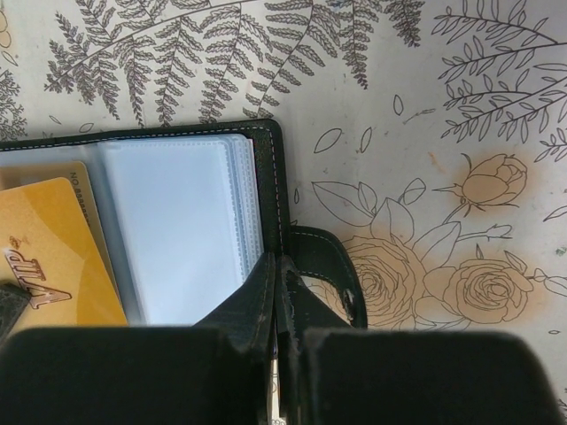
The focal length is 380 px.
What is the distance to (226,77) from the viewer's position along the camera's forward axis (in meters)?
0.14

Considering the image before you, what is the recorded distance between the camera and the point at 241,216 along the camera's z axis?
147 mm

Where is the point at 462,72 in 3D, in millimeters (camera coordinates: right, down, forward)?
(55, -43, 117)

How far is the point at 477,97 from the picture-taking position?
4.65 inches

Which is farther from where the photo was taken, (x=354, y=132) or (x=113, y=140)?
(x=113, y=140)

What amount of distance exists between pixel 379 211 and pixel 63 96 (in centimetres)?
14.5

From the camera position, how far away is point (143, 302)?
6.92 inches

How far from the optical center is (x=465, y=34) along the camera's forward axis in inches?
4.48

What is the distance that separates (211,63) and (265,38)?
2.3 cm

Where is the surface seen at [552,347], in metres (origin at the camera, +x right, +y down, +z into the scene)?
(0.095, 0.048, 0.134)

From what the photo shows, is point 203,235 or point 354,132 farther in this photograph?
point 203,235

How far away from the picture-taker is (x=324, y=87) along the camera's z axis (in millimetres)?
132

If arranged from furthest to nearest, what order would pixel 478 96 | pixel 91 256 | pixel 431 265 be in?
pixel 91 256 → pixel 431 265 → pixel 478 96

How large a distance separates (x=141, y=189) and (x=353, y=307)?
97 millimetres

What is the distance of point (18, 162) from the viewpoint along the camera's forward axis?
0.520ft

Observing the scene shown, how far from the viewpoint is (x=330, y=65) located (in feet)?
0.42

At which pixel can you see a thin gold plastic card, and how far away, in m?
(14, 248), 0.146 m

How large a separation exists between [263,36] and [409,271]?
0.10 m
